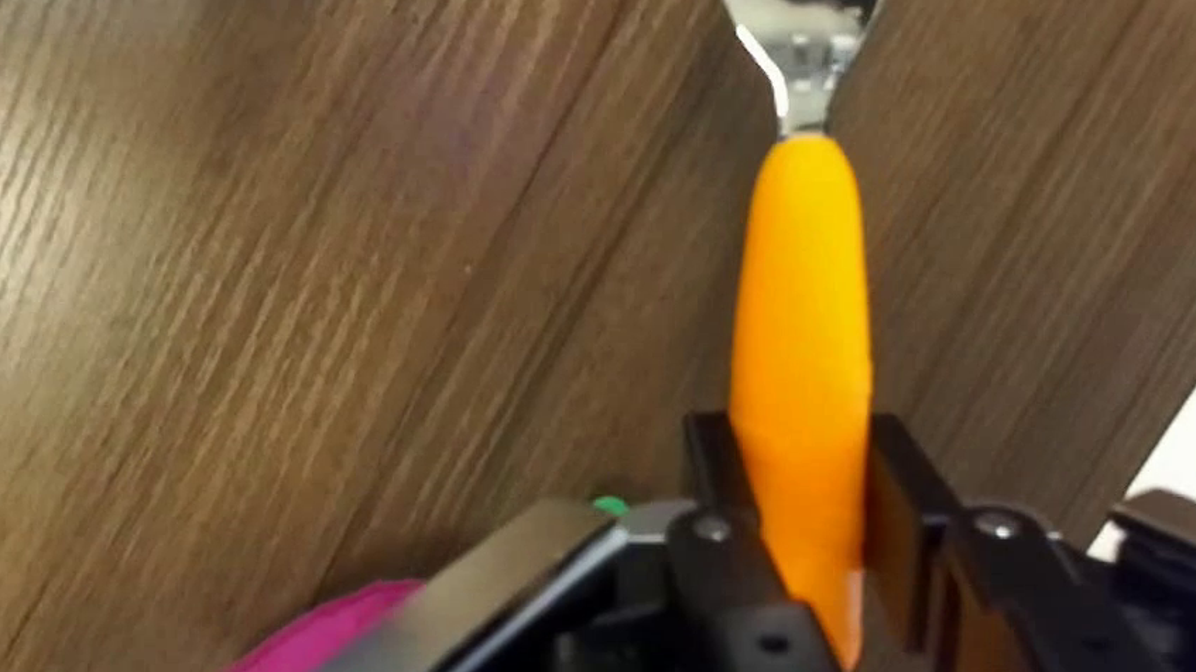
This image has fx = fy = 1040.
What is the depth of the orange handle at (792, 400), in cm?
16.1
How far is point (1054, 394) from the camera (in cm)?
25.4
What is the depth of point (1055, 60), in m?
0.229
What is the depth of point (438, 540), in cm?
23.4
